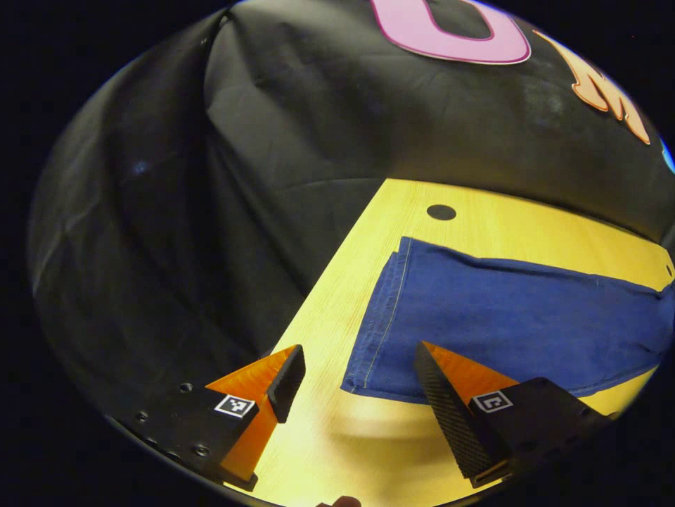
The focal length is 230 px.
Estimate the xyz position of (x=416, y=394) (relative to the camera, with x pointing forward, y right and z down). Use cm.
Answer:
(14.9, 6.5, 13.9)

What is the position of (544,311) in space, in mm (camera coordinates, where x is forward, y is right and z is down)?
(173, 243, 78)

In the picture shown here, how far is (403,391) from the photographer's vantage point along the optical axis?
0.154m

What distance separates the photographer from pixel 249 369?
3.84 inches

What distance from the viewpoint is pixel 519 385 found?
0.179ft

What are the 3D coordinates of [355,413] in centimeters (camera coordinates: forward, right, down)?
(15.1, 1.2, 16.0)

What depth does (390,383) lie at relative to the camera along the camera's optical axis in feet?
0.533

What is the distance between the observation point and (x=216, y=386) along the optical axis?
0.256 feet

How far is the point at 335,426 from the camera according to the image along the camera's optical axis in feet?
0.469

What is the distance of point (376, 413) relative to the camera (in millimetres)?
148

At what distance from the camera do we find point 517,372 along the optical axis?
13.3 centimetres

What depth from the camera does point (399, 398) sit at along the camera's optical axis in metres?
0.153
